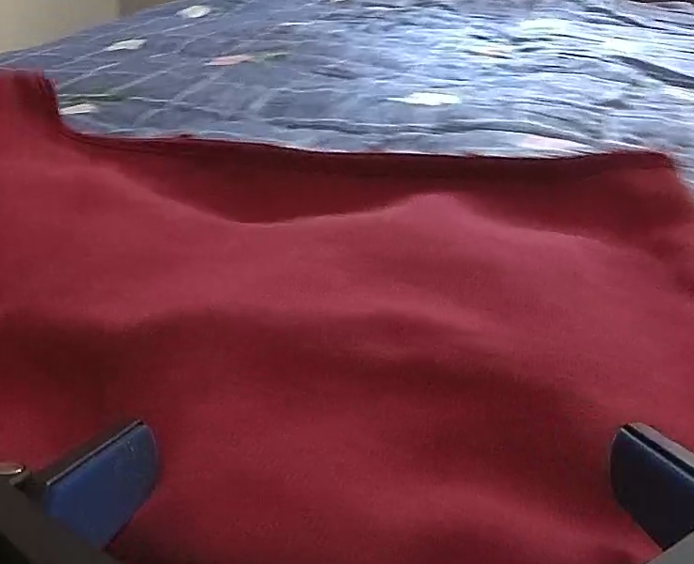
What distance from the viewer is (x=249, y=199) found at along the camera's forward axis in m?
0.320

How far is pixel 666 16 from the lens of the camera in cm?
105.1

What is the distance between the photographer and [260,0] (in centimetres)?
102.2

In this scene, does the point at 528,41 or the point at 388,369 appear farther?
the point at 528,41

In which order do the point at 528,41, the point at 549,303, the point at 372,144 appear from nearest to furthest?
the point at 549,303 → the point at 372,144 → the point at 528,41

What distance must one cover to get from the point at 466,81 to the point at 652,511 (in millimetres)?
554

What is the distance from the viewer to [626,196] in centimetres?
28.8

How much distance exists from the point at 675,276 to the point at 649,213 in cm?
4.8

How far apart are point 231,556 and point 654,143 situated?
430 mm

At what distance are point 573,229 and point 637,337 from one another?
0.294ft

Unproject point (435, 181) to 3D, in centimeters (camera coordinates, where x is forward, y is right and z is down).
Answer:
(32.0, 4.1, -4.6)

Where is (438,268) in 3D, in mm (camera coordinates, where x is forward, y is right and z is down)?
(234, 31, -5)

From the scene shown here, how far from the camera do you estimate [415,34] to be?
82.6cm

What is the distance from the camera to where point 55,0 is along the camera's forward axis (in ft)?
5.564

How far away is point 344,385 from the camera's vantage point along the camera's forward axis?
0.166 meters

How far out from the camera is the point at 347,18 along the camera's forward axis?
0.929 metres

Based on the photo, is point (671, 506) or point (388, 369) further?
point (388, 369)

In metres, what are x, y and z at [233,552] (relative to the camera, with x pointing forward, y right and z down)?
(0.127, -0.022, 0.052)

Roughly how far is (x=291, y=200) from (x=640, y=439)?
22.3 cm

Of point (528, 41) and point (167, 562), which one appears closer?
point (167, 562)

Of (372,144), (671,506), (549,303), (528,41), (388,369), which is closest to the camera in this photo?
(671,506)

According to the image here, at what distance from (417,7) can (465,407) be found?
3.154 feet

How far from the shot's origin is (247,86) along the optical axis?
0.568 meters
